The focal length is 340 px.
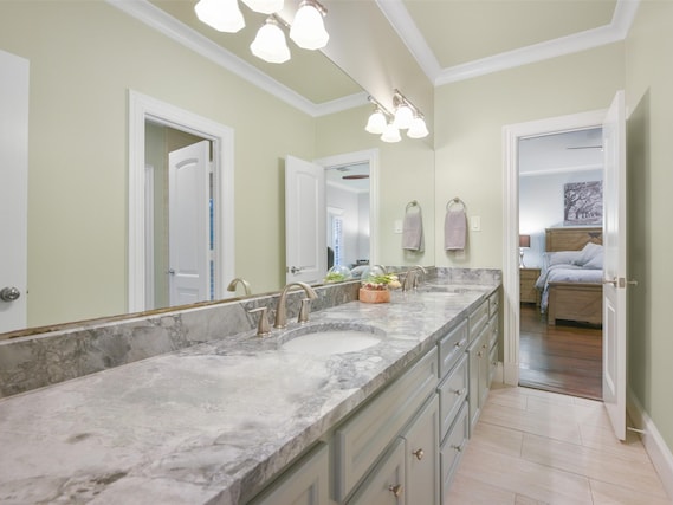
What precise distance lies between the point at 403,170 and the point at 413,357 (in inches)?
63.0

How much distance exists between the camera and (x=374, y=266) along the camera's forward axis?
77.4 inches

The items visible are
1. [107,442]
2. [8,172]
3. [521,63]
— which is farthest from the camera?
[521,63]

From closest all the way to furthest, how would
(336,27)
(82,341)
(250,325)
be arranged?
1. (82,341)
2. (250,325)
3. (336,27)

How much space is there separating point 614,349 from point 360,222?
1660 millimetres

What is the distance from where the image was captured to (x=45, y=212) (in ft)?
2.25

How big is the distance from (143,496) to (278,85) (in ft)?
4.28

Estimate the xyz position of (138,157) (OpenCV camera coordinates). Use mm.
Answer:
(-480, -231, 840)

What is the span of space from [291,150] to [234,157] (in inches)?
11.8

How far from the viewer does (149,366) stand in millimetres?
823

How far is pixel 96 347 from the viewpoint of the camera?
785 mm

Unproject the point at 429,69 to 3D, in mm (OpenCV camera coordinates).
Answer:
(764, -1489, 2690)

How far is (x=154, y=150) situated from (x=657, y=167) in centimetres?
220

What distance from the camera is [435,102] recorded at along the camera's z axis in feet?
9.47

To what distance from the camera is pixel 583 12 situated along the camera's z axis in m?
2.05

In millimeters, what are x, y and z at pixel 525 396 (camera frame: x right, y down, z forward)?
(1377, 1047, 2375)

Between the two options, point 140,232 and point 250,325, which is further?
point 250,325

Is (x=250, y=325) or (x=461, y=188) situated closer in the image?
(x=250, y=325)

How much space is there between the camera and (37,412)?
601 mm

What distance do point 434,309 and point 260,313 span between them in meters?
0.81

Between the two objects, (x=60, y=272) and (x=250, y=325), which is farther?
(x=250, y=325)

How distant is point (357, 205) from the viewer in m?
1.83

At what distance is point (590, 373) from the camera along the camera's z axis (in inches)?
109
